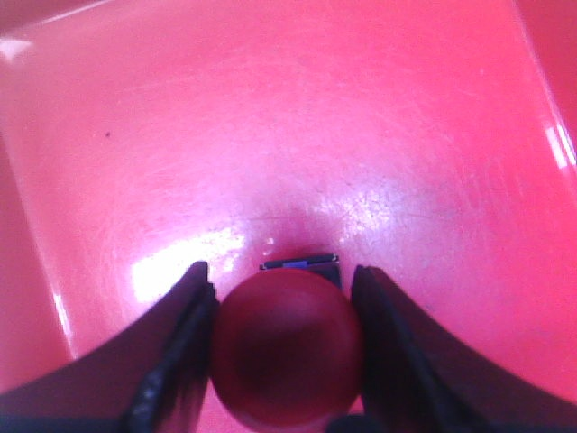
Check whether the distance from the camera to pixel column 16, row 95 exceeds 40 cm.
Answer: no
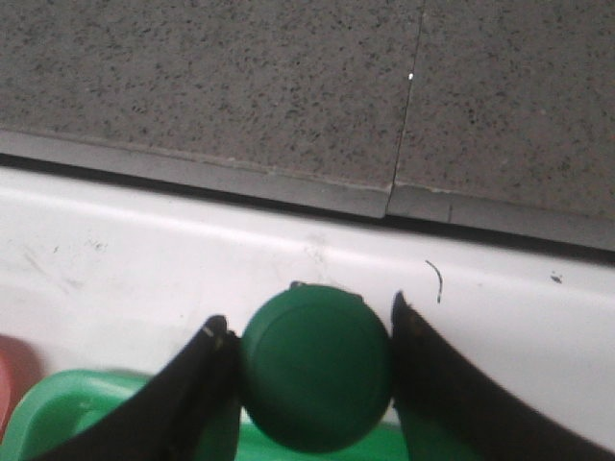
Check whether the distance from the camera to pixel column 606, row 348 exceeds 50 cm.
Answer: no
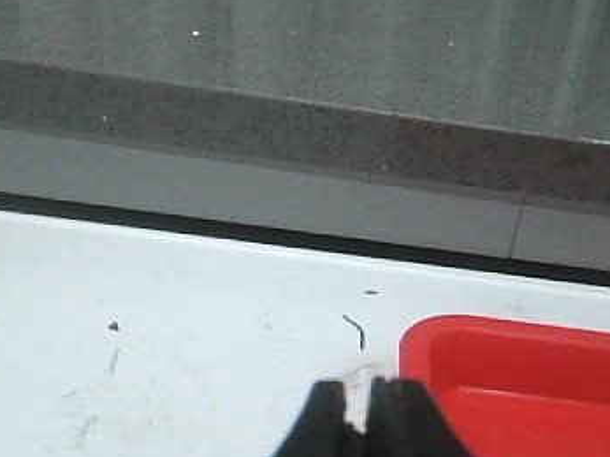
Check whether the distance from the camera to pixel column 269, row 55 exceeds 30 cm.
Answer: yes
